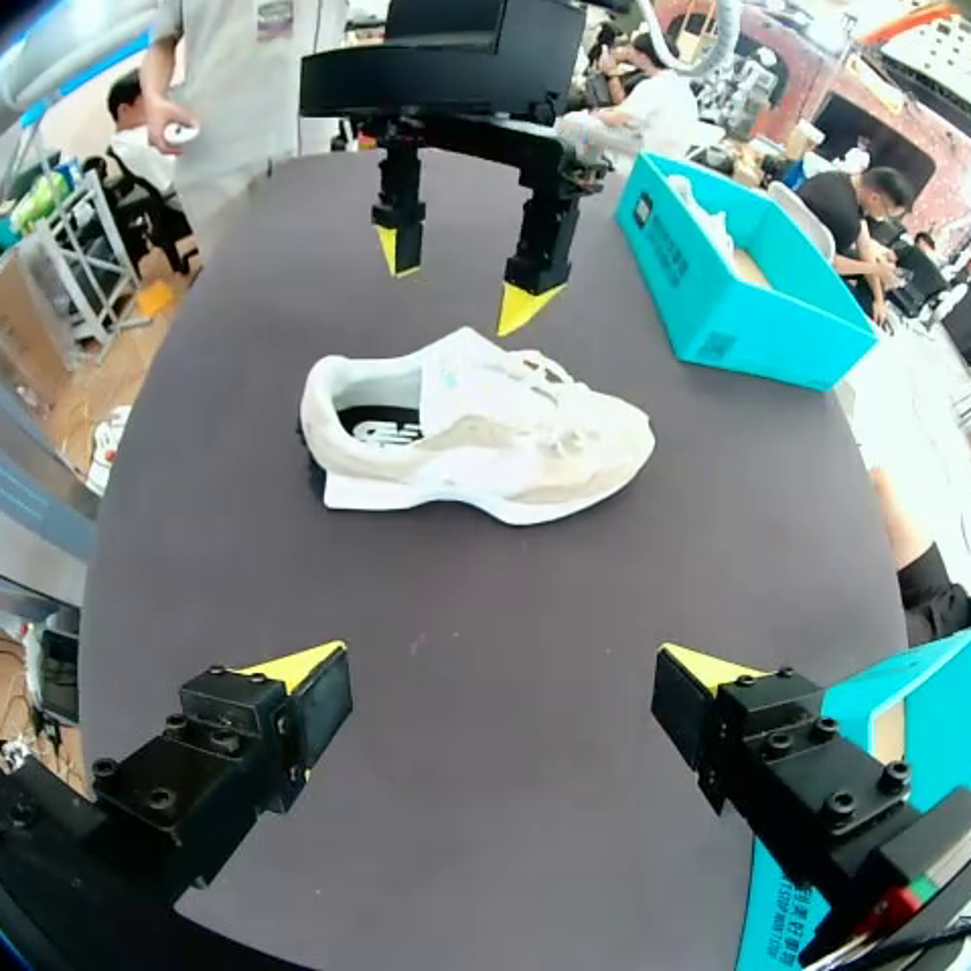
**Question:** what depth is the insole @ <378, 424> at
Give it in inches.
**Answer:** 12.8

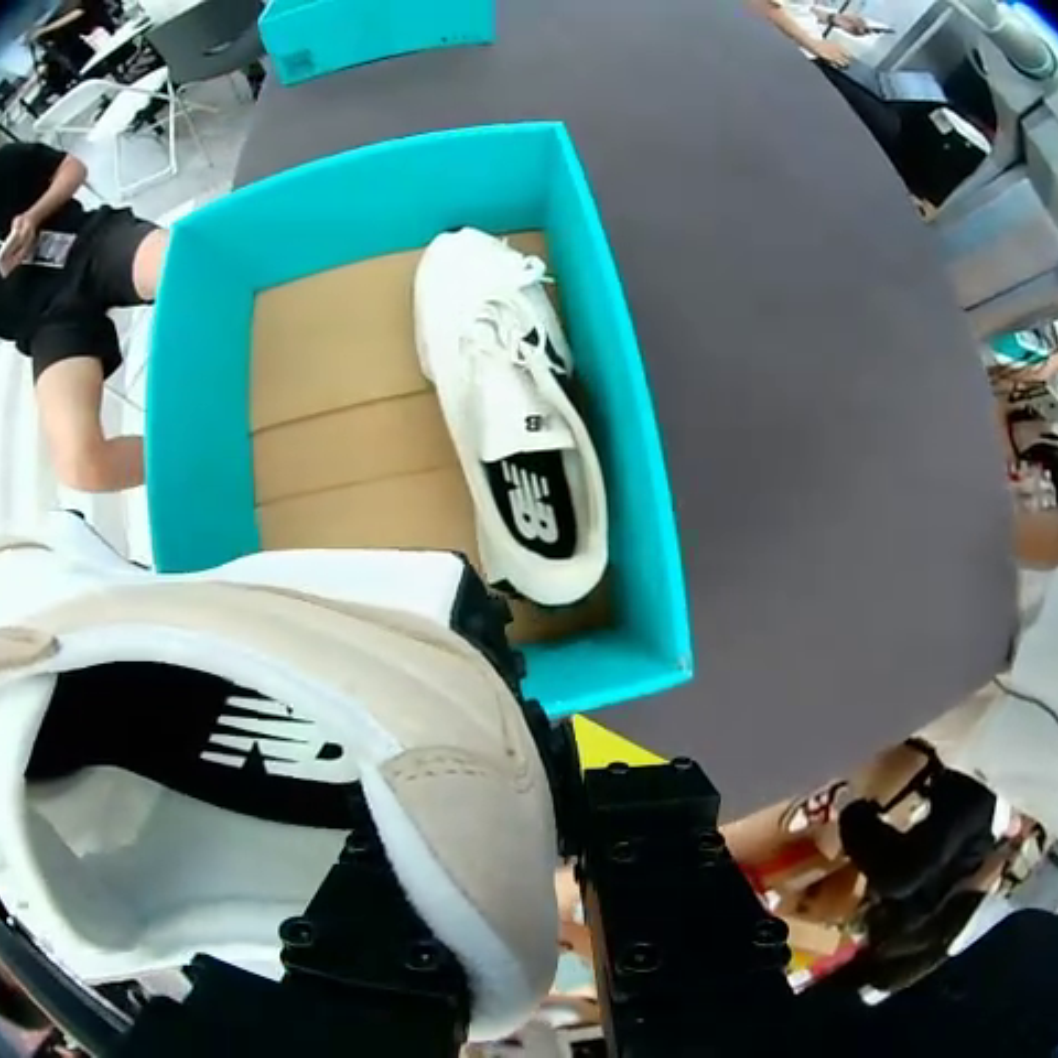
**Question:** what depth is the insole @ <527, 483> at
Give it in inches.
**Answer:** 12.5

